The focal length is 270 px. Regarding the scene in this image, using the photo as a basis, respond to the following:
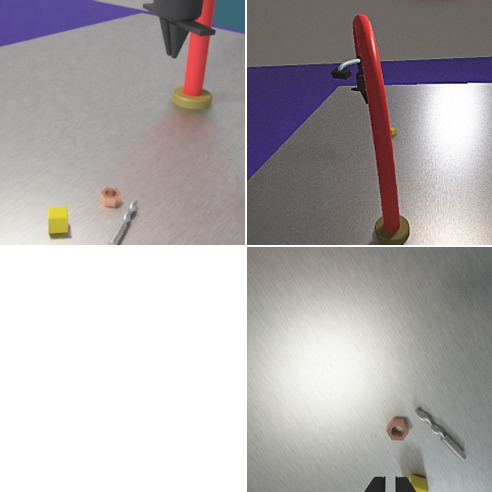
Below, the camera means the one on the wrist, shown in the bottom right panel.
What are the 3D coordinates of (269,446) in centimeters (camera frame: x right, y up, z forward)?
(-14.3, -11.1, 39.8)

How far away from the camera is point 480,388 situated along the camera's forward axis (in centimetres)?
33.8

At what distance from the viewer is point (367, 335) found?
33.7cm

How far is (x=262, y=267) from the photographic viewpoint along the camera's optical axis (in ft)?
1.085

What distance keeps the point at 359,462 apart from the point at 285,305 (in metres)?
0.234

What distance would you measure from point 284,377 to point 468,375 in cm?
23.8

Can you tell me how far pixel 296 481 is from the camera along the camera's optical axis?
0.409m

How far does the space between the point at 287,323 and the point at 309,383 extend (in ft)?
0.267

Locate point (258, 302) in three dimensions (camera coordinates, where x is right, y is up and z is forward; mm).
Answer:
(-136, 83, 343)

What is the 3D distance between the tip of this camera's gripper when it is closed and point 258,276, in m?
0.292

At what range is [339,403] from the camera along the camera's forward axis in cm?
36.7

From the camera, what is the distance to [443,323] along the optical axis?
322 millimetres

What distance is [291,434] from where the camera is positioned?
0.388 m

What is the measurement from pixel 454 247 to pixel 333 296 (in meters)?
0.149

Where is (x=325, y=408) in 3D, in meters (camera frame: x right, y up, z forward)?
(-0.060, -0.052, 0.371)

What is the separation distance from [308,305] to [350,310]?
0.052 metres

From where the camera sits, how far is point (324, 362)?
353mm

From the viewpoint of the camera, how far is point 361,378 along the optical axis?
13.92 inches

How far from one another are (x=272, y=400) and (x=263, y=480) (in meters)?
0.131
